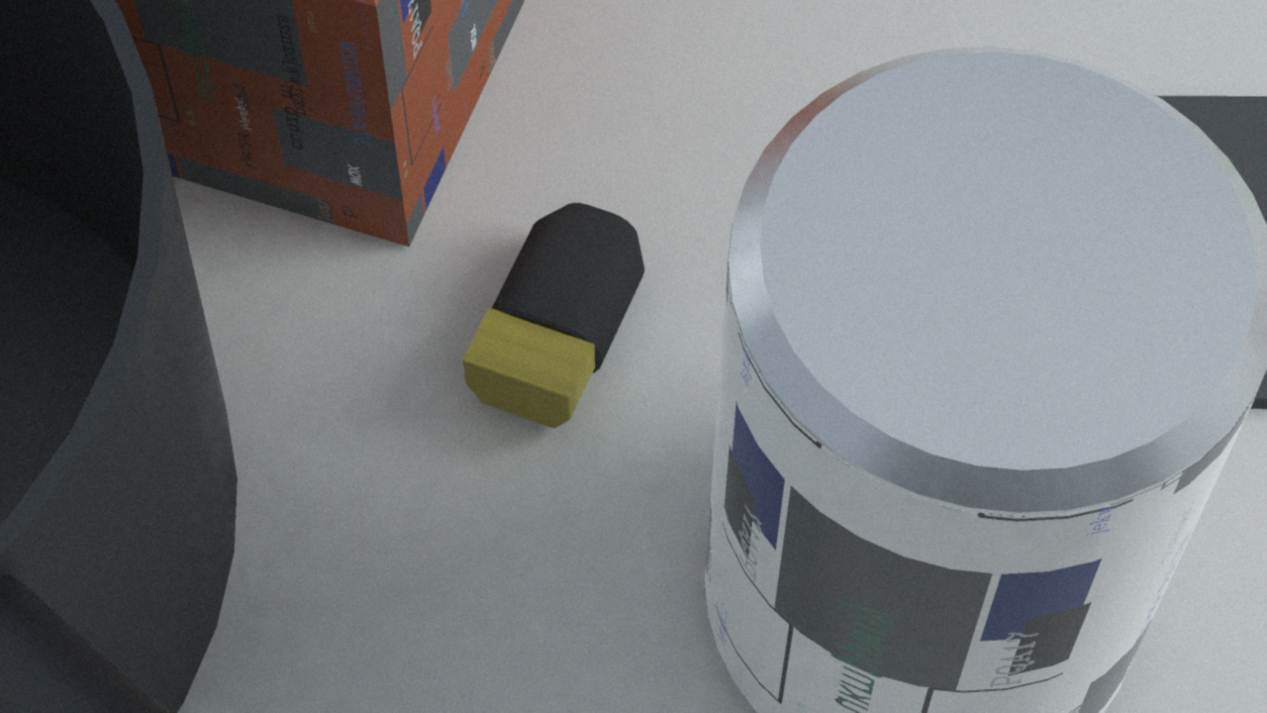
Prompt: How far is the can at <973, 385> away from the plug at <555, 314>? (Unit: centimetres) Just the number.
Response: 12.9

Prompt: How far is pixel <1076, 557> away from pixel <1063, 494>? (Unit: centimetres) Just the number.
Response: 1.7

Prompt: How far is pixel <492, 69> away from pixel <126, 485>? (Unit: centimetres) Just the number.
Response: 15.5

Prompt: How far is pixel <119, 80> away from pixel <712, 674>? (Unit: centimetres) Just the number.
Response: 13.9

